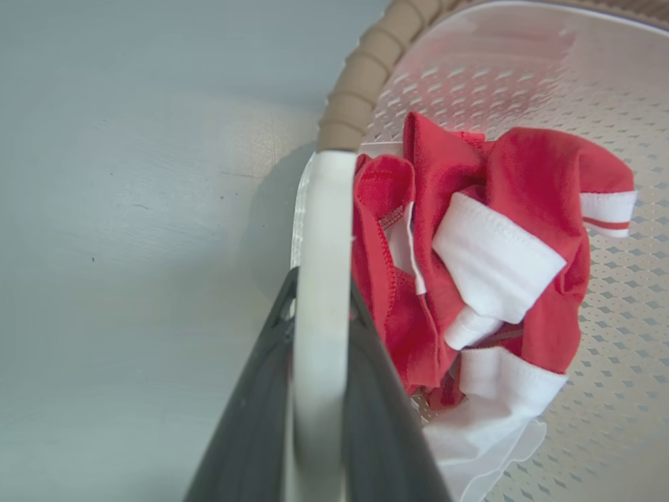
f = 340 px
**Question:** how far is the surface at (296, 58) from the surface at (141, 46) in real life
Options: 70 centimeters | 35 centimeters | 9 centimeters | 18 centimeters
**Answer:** 9 centimeters

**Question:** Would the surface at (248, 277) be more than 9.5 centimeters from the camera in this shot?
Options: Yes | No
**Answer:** Yes

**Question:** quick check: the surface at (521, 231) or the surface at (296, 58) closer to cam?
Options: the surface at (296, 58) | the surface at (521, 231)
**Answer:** the surface at (521, 231)

